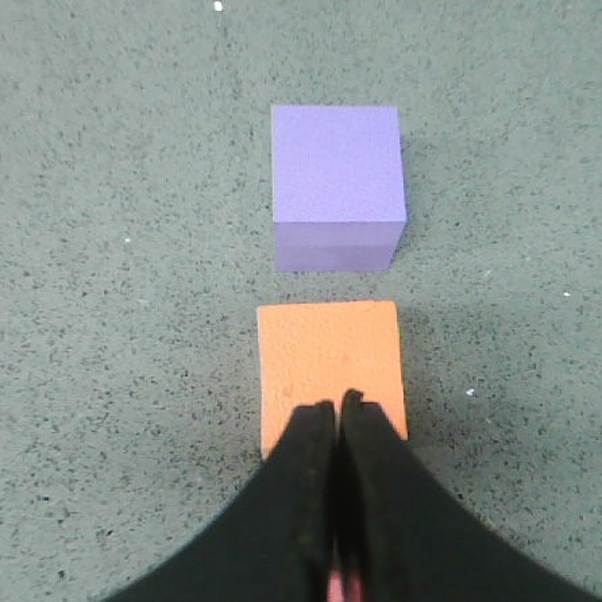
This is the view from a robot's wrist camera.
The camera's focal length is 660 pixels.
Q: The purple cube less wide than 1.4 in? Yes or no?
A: No.
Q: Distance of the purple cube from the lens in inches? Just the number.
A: 12.1
